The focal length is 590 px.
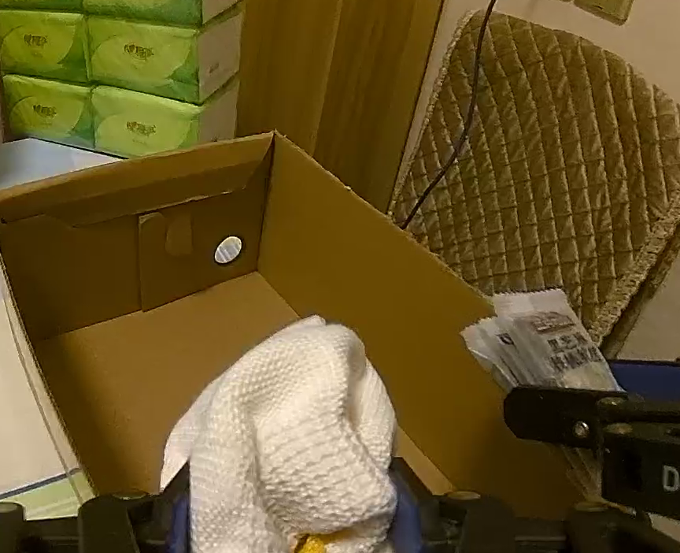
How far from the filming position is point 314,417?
4.78 inches

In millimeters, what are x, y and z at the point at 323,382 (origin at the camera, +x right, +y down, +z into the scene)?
(-3, 23, 128)

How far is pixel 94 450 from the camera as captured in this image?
1.046ft

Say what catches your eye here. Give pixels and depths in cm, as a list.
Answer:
- open cardboard box (355, 268): 37.9 cm
- white knitted cloth (288, 457): 11.6 cm

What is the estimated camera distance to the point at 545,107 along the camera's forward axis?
703mm

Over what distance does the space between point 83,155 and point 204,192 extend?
274 mm

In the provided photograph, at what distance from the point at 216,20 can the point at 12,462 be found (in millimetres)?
406

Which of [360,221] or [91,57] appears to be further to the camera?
[91,57]

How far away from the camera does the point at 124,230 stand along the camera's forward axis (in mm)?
368

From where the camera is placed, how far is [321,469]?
11.5 cm

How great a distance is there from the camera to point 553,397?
0.174 metres

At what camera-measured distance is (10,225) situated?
1.015 feet

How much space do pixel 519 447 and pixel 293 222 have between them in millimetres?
219

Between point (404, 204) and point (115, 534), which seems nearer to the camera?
point (115, 534)

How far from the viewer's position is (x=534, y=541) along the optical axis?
8.8 centimetres

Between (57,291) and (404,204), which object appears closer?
(57,291)

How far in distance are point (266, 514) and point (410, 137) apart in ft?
3.040

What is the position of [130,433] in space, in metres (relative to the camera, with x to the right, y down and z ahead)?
(-0.128, 0.095, 0.335)
